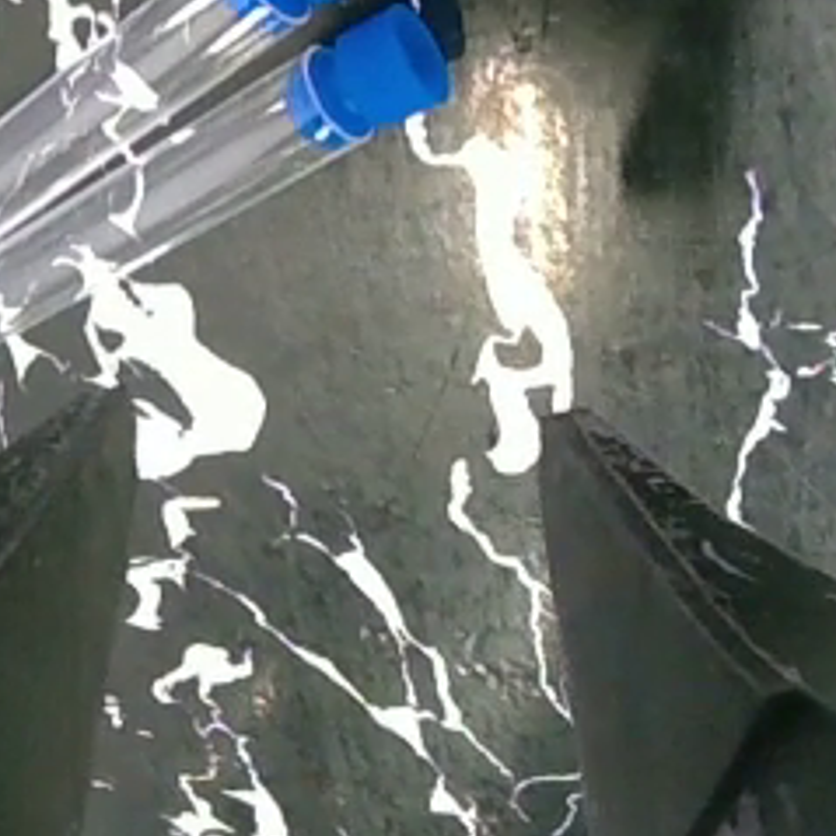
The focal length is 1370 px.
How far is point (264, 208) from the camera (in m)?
0.183
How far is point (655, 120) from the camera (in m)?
0.162
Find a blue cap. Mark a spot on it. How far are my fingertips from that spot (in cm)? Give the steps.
Where the fingertips would meet: at (337, 424), depth ≈ 14.9 cm
Blue cap: at (386, 75), depth ≈ 15.6 cm
Forward = object depth - fingertip depth = 15.6 - 14.9 = 0.7 cm
Right of the fingertips ≈ 0.6 cm
Down from the fingertips ≈ -3.9 cm
Straight-line distance = √(forward² + right² + down²) = √(0.7² + 0.6² + (-3.9)²) = 4.0 cm
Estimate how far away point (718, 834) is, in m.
0.079
